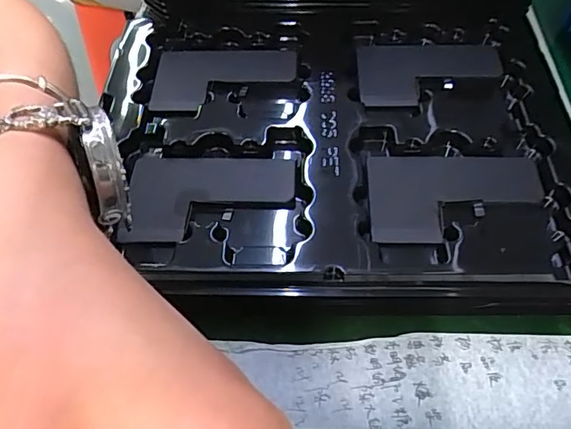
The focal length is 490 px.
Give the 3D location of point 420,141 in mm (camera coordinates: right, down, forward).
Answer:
(79, -43, 286)

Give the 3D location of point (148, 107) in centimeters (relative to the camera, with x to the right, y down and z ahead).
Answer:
(-9.0, -7.0, 31.8)

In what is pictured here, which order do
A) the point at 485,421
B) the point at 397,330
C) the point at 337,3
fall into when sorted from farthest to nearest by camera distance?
the point at 337,3, the point at 397,330, the point at 485,421

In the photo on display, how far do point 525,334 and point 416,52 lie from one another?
199 mm

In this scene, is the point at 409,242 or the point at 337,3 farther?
the point at 337,3

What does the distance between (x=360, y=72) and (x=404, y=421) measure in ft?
0.713

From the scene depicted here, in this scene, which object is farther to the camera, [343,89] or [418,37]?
[418,37]

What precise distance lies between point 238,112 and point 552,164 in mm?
186

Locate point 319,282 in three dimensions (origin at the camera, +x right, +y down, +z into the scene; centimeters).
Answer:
(1.7, 3.4, 24.4)

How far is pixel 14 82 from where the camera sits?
192 mm

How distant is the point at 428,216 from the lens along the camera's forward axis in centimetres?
26.3

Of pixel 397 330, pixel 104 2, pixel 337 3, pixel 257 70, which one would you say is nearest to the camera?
pixel 397 330

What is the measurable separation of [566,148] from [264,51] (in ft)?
0.666

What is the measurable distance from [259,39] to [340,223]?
0.167m

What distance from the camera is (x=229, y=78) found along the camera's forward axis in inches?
13.02

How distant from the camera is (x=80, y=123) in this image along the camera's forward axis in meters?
0.161

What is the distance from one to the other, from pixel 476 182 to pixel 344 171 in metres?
0.075

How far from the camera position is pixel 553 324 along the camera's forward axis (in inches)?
10.25

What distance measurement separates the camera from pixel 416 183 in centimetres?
27.6

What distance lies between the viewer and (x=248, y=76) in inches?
13.05

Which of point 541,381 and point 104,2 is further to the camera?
point 104,2

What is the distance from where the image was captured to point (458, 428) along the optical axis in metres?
0.234

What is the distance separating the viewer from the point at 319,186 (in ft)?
0.876
